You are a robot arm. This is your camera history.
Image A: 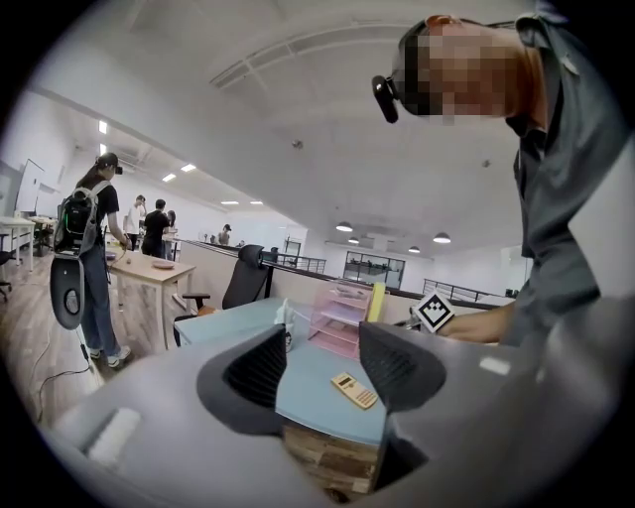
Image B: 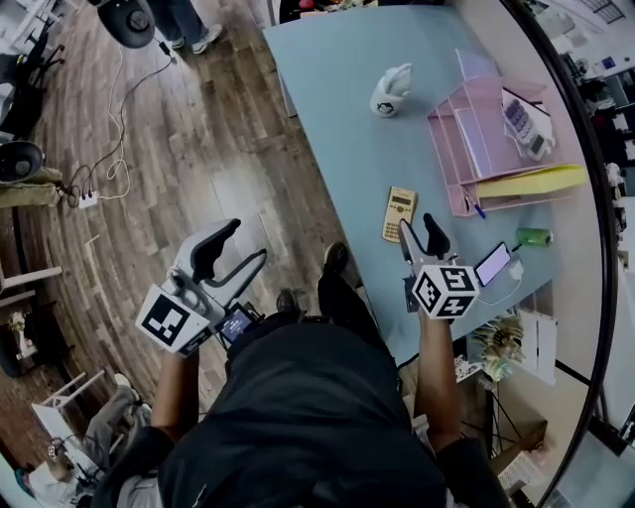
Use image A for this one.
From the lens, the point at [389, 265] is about 21.0 feet away.
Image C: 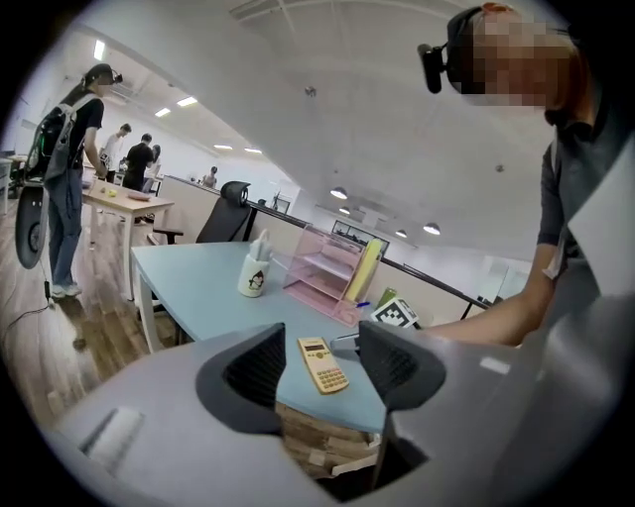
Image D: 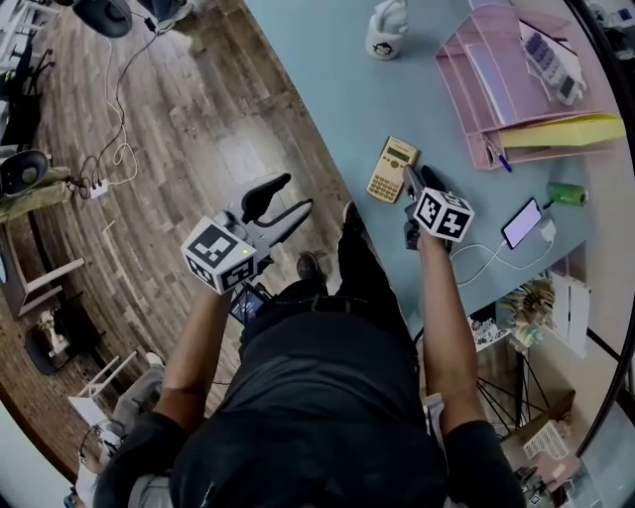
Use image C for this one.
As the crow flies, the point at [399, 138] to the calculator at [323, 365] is 12.0 feet.
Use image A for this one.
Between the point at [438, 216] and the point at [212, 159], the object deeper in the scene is the point at [438, 216].
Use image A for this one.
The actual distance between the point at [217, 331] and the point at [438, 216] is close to 18.3 feet.
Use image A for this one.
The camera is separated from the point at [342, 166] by 10.5 feet.
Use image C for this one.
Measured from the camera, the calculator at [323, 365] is 0.9 feet away.
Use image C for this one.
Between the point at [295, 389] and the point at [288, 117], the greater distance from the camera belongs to the point at [288, 117].
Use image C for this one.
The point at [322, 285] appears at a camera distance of 1.9 feet.
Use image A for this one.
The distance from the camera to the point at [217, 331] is 1.8 feet.
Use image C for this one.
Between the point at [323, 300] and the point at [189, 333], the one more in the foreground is the point at [189, 333].
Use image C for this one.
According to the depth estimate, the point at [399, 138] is 7.8 feet from the camera.
